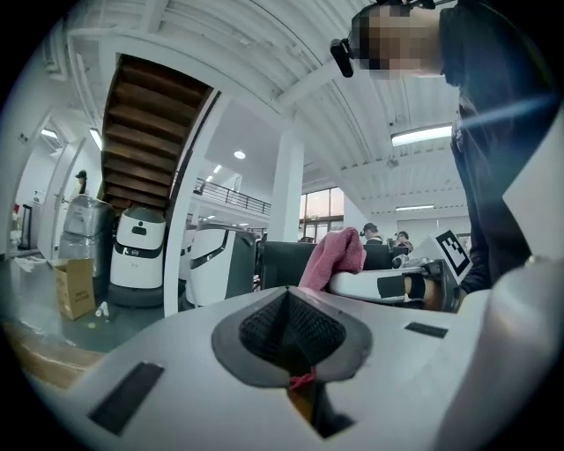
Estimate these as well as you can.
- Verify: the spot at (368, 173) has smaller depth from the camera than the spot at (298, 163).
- no
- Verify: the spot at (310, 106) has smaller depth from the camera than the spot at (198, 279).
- no
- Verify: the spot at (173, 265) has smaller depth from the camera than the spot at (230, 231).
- yes
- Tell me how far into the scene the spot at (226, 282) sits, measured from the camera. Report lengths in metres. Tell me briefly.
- 1.24 m from the camera.
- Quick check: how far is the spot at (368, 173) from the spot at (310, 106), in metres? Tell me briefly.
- It comes to 1.74 m.
